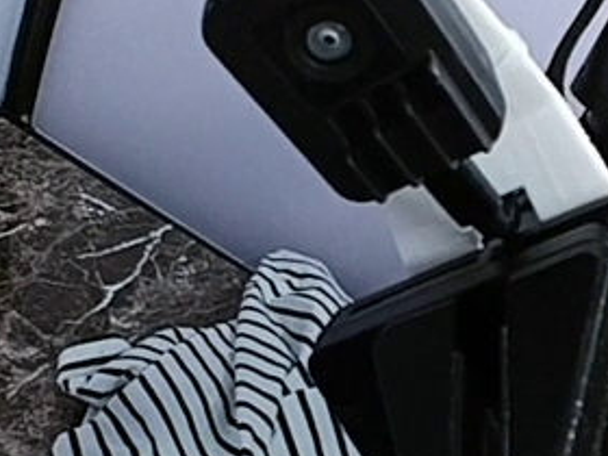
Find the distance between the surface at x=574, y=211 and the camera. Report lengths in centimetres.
15.0 centimetres
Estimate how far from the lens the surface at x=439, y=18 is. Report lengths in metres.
0.118 metres
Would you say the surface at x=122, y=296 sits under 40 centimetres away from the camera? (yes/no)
No
